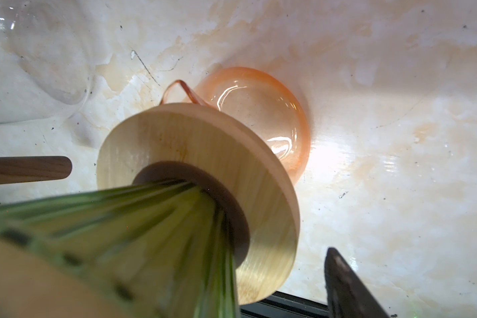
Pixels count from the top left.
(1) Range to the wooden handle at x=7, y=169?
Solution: Approx. 182 mm
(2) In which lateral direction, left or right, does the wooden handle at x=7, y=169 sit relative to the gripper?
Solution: Left
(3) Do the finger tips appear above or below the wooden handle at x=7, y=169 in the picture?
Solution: Below
